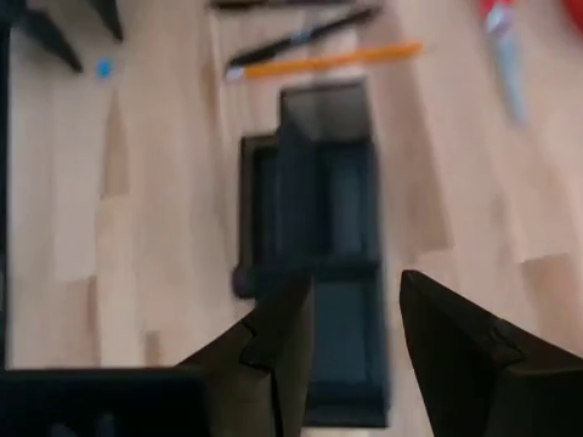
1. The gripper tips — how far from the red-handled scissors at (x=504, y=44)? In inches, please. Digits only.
11.5
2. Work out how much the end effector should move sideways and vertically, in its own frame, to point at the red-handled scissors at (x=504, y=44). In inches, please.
right: 5.2 and up: 3.0
